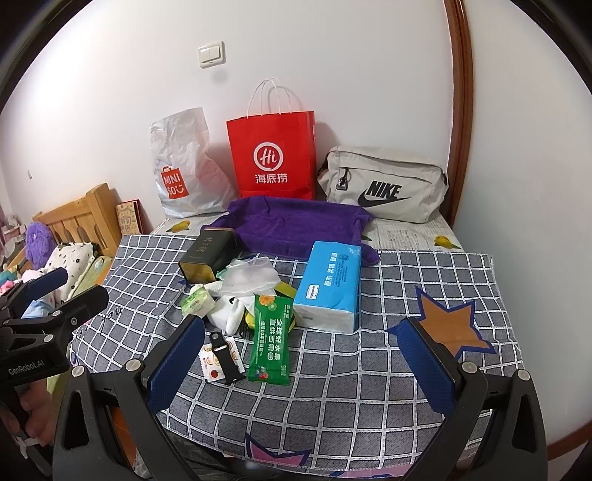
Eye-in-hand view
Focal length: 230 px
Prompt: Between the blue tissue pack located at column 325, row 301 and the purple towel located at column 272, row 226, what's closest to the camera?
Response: the blue tissue pack

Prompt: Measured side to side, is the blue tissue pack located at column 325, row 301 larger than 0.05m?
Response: yes

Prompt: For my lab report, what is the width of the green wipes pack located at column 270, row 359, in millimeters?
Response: 47mm

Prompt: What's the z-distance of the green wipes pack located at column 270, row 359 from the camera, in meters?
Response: 0.284m

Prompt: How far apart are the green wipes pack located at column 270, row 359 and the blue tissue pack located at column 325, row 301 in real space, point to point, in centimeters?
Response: 11.2cm

